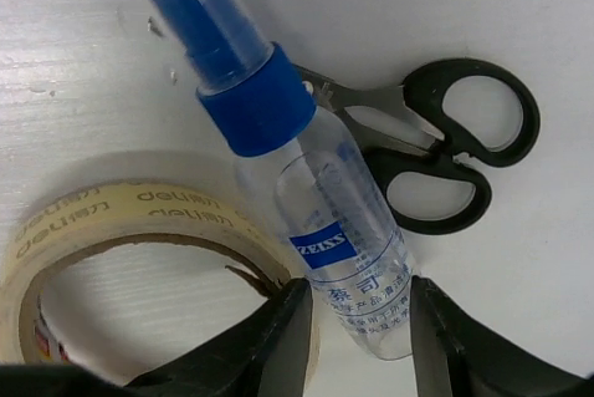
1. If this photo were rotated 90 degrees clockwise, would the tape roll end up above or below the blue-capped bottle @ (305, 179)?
Above.
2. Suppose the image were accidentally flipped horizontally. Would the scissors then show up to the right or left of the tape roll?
Left.
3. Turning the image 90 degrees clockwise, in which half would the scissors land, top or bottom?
Bottom.
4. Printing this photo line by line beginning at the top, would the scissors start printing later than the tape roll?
No.
